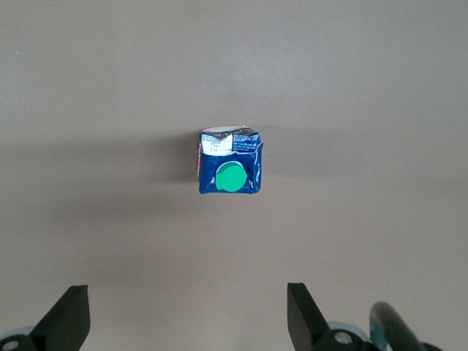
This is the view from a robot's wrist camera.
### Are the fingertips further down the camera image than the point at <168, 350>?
No

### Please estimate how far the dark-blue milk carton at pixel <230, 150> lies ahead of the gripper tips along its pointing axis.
~206 mm

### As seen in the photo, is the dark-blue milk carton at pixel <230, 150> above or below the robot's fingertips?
Above

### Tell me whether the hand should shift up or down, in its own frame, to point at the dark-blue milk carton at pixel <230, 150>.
Up

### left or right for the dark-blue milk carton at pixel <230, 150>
Right

